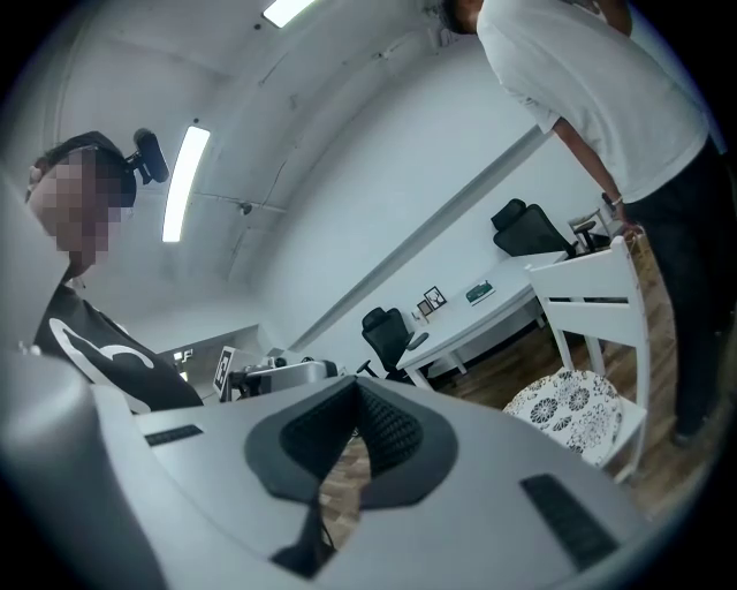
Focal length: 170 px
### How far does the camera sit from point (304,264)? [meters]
About 2.168 meters.

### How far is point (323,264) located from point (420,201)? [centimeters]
About 128.2 centimeters.

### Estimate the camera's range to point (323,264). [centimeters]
About 203.8 centimeters.

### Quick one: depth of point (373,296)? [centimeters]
About 191.3 centimeters.

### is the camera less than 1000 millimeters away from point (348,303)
No.

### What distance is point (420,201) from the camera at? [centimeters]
About 146.9 centimeters.

